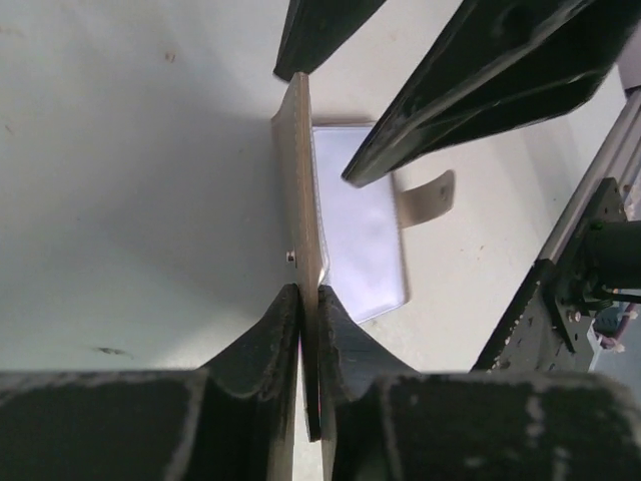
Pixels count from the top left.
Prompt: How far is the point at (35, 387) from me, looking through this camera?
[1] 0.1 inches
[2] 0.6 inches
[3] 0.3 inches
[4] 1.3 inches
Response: [4] 1.3 inches

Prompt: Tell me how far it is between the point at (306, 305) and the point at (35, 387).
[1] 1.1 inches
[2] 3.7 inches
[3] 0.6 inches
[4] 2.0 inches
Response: [2] 3.7 inches

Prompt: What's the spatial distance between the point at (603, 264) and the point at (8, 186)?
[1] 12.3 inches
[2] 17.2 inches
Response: [2] 17.2 inches

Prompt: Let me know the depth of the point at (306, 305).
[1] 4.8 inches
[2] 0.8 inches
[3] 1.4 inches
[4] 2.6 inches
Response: [1] 4.8 inches

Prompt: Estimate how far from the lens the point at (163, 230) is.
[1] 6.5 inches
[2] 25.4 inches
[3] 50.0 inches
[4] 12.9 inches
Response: [1] 6.5 inches

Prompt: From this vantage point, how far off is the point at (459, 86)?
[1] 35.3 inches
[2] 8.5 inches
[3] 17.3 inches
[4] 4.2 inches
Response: [4] 4.2 inches

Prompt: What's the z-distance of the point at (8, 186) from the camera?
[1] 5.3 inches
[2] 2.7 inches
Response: [1] 5.3 inches

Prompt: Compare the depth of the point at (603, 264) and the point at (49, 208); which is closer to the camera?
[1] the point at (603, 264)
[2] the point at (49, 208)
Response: [2] the point at (49, 208)

